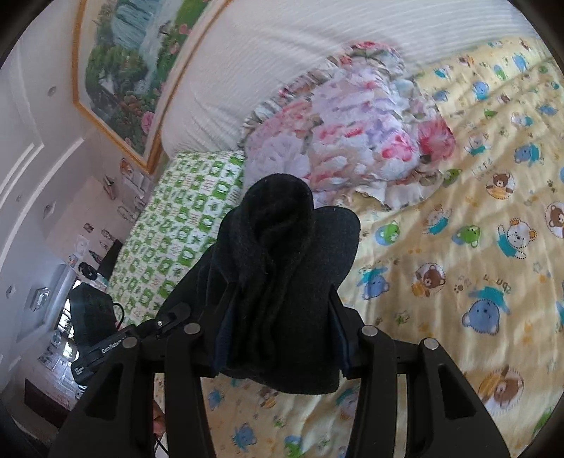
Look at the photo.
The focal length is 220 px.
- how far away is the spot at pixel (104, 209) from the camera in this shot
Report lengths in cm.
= 226.1
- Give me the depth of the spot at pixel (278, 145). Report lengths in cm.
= 34.8
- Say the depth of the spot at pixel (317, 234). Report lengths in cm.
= 11.9
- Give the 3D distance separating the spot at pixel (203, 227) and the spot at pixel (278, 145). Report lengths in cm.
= 27.0
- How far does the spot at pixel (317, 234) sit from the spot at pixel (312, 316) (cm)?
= 4.5
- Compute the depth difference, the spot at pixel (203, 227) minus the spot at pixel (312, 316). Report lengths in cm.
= 40.2
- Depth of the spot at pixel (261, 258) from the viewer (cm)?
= 11.1
